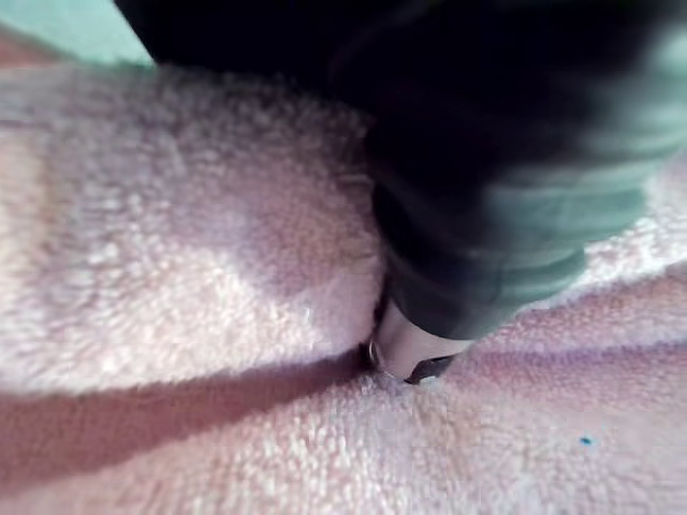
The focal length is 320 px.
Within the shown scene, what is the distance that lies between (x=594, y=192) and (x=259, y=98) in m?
0.091

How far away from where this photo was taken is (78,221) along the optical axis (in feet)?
0.343

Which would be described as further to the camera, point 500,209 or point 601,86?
point 500,209

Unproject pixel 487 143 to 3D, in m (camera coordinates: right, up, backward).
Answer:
(0.026, 0.024, -0.061)

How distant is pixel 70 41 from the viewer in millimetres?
164

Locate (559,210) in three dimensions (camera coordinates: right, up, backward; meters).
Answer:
(0.046, 0.013, -0.071)

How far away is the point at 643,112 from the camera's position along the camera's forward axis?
52mm

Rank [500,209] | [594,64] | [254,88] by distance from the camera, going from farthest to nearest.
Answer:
[254,88] → [500,209] → [594,64]

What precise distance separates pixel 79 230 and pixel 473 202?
0.120 meters

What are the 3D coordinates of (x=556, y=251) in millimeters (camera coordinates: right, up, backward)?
(52, 4, -82)

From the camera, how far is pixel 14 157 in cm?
9.6

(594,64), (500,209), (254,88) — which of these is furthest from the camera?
(254,88)

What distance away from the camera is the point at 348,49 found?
0.216 ft

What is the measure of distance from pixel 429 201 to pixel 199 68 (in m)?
0.077

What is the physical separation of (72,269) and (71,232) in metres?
0.013

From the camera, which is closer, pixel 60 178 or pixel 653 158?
pixel 653 158

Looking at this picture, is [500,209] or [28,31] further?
[28,31]

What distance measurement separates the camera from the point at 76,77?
0.303 feet

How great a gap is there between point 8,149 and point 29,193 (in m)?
0.013

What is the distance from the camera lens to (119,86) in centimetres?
9.4

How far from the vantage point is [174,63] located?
0.093 meters

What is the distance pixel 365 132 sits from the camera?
0.089m
